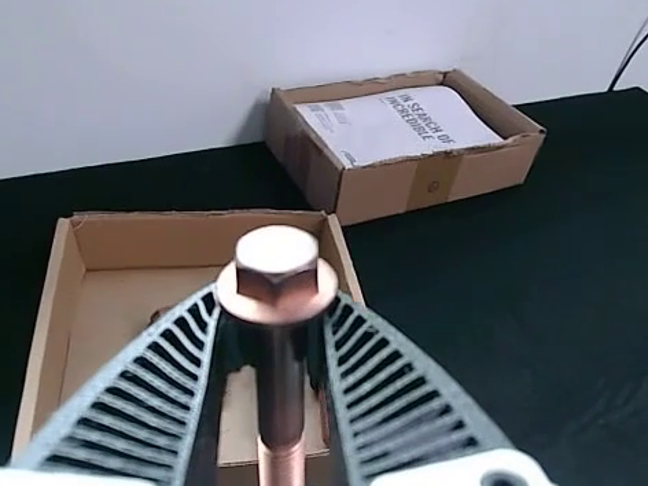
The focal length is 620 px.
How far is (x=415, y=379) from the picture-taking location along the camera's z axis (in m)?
0.09

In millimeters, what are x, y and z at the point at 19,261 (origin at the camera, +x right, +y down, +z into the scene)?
(-176, 10, 366)

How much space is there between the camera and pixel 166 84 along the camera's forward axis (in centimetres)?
42.8

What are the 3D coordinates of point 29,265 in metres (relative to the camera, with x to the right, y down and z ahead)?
(-0.170, 0.013, 0.365)

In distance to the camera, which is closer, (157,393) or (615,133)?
(157,393)

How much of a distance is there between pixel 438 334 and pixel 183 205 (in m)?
0.19

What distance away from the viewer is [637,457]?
12.80 inches

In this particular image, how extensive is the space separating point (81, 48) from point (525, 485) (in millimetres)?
384

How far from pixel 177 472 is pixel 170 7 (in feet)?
1.22

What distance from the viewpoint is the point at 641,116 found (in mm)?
672

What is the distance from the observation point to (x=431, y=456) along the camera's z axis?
8.1 cm

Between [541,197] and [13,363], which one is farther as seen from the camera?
[541,197]

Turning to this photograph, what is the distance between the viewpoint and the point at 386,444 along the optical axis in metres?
0.08

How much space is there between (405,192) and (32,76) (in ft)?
0.82

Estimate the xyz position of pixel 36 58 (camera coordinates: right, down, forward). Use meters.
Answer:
(-0.173, -0.111, 0.373)

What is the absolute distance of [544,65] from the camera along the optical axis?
0.57 m

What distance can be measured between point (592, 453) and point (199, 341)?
284mm

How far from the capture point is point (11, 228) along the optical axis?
1.263 ft

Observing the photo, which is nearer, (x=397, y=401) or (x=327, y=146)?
(x=397, y=401)

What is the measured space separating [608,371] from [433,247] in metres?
0.13

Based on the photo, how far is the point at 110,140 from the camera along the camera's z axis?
43.5 centimetres

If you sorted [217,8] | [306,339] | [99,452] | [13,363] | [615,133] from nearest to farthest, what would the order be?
[99,452] < [306,339] < [13,363] < [217,8] < [615,133]

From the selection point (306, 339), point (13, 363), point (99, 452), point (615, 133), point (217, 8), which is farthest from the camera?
point (615, 133)
